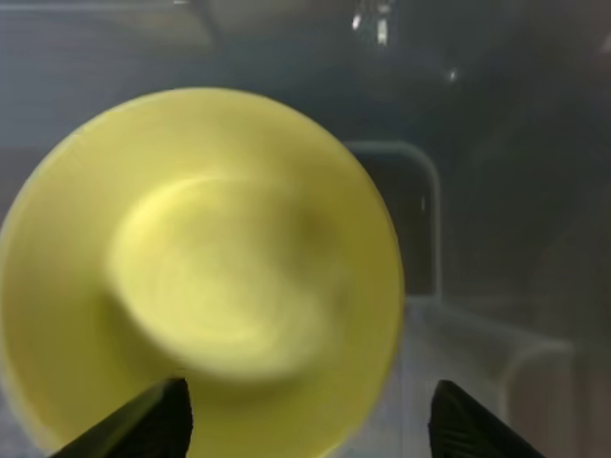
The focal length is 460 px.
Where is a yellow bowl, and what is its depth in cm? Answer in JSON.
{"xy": [262, 184], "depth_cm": 17.1}
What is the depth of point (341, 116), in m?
0.21
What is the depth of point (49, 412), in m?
0.13
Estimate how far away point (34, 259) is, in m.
0.14
